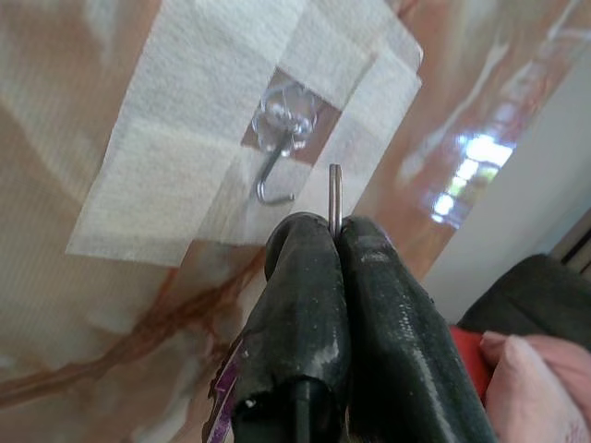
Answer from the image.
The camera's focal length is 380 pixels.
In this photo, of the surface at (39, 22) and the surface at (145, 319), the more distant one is the surface at (145, 319).
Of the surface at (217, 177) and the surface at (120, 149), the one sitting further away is the surface at (217, 177).
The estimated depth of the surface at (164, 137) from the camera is 4 inches.
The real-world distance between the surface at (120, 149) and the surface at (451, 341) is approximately 3 inches.
